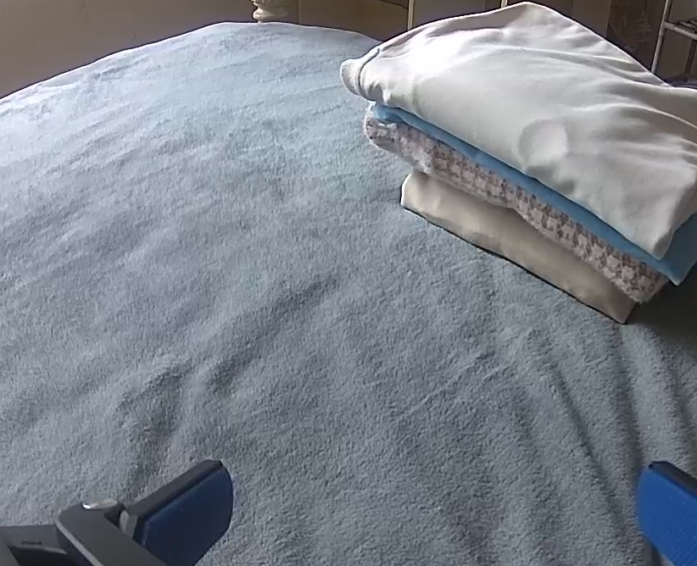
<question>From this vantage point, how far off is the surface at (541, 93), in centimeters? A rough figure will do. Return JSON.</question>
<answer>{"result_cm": 43}</answer>
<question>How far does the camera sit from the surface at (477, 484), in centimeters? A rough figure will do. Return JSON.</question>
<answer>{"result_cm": 35}</answer>
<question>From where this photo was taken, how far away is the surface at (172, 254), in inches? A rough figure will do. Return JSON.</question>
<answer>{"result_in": 21}</answer>
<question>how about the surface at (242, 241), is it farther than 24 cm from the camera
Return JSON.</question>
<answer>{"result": true}</answer>
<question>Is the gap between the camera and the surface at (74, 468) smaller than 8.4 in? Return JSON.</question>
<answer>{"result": false}</answer>
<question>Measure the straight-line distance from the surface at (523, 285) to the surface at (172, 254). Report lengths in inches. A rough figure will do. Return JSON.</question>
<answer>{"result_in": 12}</answer>
